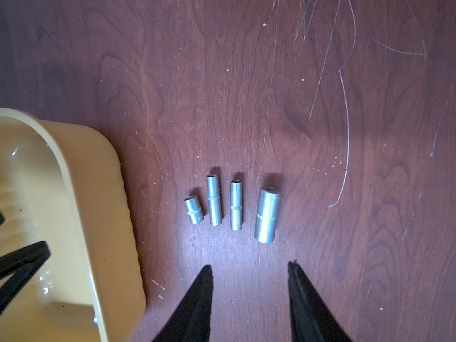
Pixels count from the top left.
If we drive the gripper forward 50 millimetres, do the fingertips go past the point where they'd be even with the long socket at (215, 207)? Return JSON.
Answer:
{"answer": false}
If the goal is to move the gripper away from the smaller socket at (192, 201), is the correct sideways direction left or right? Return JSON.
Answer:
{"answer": "right"}
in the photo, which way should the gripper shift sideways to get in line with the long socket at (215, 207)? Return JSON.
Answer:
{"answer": "left"}
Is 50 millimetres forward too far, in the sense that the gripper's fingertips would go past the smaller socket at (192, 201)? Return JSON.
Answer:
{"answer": false}
